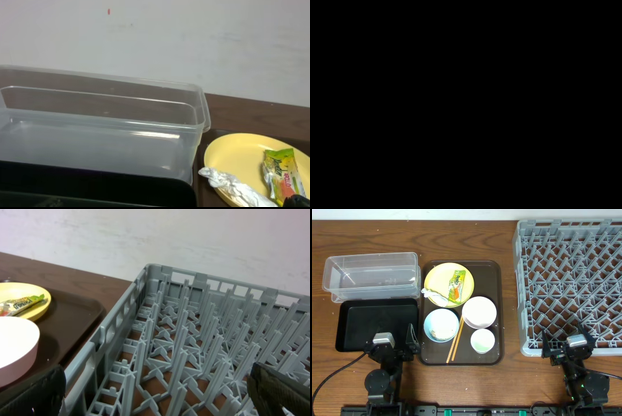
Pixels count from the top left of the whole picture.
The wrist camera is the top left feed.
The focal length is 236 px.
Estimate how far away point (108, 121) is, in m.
0.255
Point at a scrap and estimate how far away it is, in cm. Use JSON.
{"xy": [240, 192], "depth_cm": 28.0}
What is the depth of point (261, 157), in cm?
39.0
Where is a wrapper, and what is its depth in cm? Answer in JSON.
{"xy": [280, 174], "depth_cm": 35.3}
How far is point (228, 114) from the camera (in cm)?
52.6
